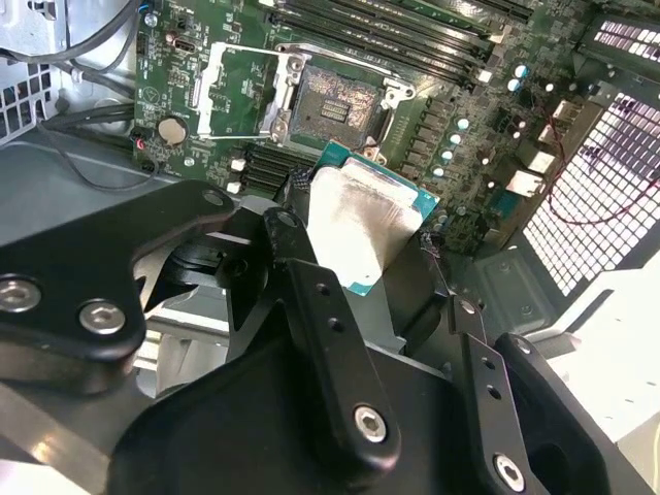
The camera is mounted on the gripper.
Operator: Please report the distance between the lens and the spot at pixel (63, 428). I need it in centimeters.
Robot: 5.4 centimetres
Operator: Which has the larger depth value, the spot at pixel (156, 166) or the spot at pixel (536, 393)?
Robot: The spot at pixel (156, 166)
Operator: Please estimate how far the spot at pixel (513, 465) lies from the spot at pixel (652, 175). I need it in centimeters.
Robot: 21.8 centimetres
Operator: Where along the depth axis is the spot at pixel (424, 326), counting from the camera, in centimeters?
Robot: 12.1 centimetres
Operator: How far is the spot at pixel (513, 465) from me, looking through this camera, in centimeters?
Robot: 6.7 centimetres
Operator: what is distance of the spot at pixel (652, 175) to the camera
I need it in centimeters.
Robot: 21.5 centimetres
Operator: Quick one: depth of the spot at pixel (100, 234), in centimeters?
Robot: 7.4 centimetres
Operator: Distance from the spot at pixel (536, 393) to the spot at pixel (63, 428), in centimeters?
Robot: 9.7 centimetres
